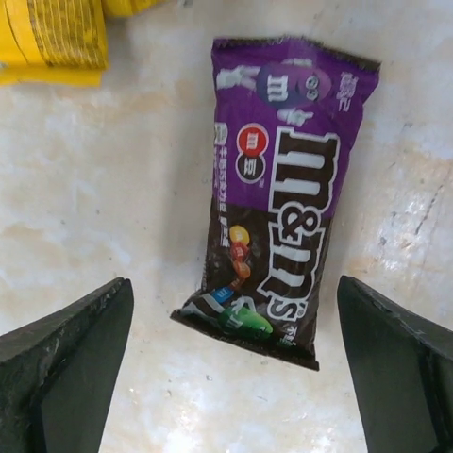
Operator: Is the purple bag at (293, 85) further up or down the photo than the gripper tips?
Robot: The purple bag at (293, 85) is further up in the photo.
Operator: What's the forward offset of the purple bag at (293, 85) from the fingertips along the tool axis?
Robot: Looks like 4.4 cm.
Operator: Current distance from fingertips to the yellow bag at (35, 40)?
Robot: Something like 11.0 cm.
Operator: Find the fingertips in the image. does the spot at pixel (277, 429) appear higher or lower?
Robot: In the image, the spot at pixel (277, 429) appears lower than the fingertips.
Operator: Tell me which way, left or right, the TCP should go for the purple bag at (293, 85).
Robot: right
